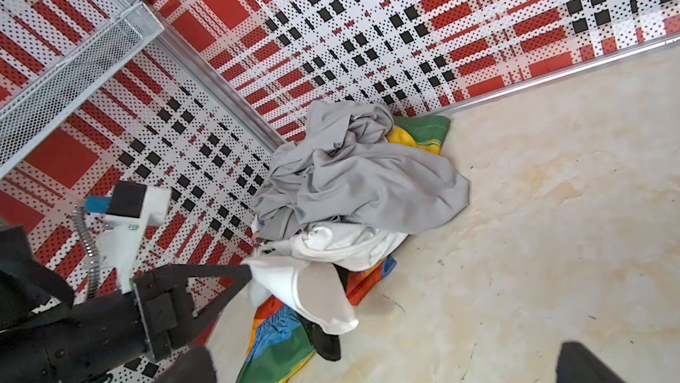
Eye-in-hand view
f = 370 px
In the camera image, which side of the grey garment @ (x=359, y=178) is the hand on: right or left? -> Right
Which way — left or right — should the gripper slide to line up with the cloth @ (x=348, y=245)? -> Left
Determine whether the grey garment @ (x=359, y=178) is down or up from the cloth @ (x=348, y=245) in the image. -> Up
